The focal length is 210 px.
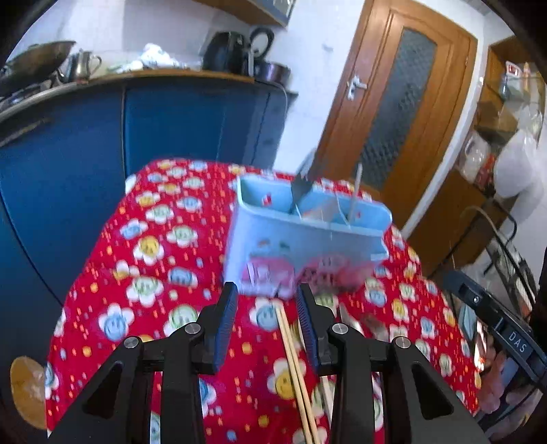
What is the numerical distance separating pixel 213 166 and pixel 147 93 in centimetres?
31.9

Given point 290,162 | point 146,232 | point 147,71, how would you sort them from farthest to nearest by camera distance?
point 290,162
point 147,71
point 146,232

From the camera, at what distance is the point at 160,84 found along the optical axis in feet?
1.42

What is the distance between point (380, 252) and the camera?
24.1 cm

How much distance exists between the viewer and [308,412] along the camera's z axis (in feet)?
0.44

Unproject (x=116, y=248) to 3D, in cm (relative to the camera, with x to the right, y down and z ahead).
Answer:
(-19.9, 1.8, 22.2)

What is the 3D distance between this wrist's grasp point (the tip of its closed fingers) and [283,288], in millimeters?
99

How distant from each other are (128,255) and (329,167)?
4.786 feet

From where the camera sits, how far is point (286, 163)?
1.60 metres

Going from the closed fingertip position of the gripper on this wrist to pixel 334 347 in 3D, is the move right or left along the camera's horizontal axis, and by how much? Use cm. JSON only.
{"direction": "right", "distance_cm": 2.6}

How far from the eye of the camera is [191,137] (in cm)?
69.3

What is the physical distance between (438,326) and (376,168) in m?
1.34

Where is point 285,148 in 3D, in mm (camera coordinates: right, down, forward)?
(127, -666, 1539)

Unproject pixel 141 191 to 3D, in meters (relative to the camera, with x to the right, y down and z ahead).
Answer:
(-0.219, -0.074, 0.312)

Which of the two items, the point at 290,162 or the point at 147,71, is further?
the point at 290,162

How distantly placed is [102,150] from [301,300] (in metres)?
0.58

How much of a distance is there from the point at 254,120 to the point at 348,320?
1.09m

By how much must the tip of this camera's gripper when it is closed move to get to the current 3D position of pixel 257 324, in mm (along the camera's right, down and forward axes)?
(-12, 57, 71)

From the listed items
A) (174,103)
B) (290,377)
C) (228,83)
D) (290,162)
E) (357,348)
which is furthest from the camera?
(290,162)

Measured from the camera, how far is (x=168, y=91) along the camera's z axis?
1.541 feet

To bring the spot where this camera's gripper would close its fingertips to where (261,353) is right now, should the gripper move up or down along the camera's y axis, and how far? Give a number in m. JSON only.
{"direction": "down", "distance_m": 0.079}

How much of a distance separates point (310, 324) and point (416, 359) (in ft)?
0.16

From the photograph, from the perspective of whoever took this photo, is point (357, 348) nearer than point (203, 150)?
Yes

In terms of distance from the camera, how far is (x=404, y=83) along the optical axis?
0.90m

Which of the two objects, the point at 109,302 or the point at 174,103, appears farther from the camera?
the point at 174,103

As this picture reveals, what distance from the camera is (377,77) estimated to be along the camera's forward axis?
0.95 m

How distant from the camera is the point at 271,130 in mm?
1283
